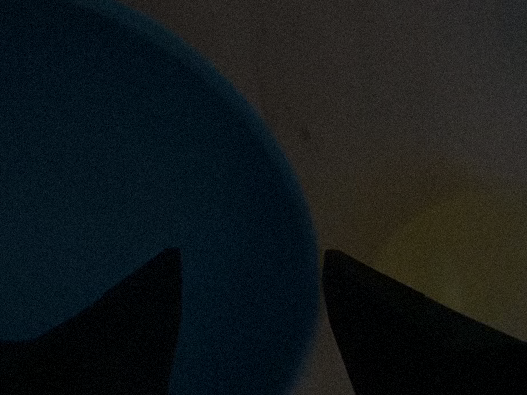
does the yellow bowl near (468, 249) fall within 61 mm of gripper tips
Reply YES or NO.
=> NO
